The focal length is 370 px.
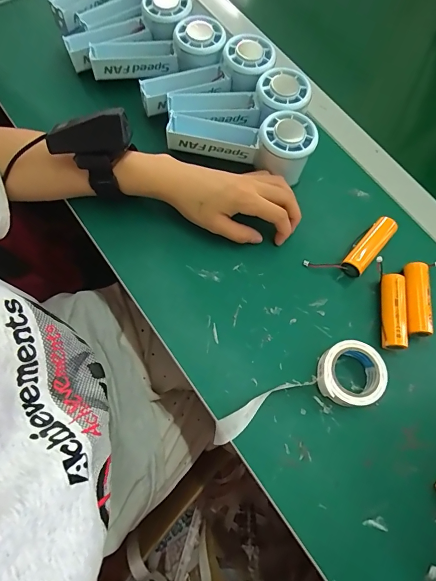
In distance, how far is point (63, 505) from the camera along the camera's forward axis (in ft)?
0.684

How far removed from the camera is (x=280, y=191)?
36.0 centimetres

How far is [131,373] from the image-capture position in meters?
0.483

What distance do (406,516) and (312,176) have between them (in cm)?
33.7

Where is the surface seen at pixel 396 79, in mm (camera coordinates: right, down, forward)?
(472, -558, 973)

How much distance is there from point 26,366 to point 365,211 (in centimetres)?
35.9

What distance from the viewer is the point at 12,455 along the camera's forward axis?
222 millimetres

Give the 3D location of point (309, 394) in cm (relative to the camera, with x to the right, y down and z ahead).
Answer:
(8.3, 9.4, 33.3)

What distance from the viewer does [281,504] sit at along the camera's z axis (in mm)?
300

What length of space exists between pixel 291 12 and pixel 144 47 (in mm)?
897

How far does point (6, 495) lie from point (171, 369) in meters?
0.324

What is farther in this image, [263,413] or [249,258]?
[249,258]

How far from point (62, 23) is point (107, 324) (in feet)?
1.216

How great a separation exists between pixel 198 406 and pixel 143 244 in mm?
270

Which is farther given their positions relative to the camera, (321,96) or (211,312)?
(321,96)

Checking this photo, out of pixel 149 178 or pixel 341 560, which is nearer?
pixel 341 560

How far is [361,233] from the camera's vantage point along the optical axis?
1.293ft

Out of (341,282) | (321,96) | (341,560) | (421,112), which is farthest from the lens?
(421,112)

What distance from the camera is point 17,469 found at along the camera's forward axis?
0.214 meters

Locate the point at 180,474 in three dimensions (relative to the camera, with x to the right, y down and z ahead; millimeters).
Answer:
(-54, 267, 535)

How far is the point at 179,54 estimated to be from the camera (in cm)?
40.6

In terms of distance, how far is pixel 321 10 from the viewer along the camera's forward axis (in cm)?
98.0

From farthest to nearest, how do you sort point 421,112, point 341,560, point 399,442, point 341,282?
point 421,112, point 341,282, point 399,442, point 341,560
